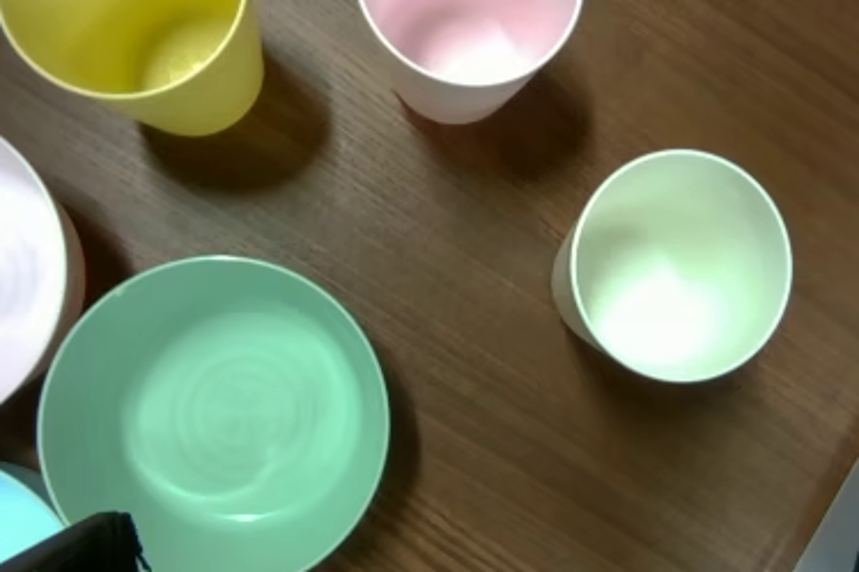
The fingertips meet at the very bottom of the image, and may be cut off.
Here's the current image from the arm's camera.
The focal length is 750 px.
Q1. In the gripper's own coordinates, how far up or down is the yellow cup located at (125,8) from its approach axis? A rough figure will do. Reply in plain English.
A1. Shift 4 centimetres up.

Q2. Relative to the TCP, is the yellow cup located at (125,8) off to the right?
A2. No

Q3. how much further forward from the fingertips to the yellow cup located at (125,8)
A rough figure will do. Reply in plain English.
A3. 24 centimetres in the pointing direction.

